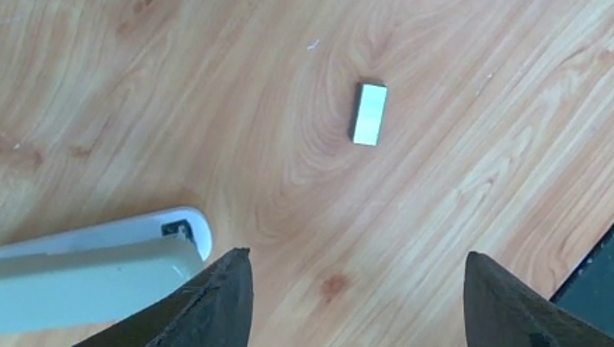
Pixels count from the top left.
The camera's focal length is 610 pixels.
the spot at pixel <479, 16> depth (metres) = 0.290
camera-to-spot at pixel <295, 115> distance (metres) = 0.295
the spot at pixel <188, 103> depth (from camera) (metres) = 0.288
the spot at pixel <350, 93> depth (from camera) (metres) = 0.295
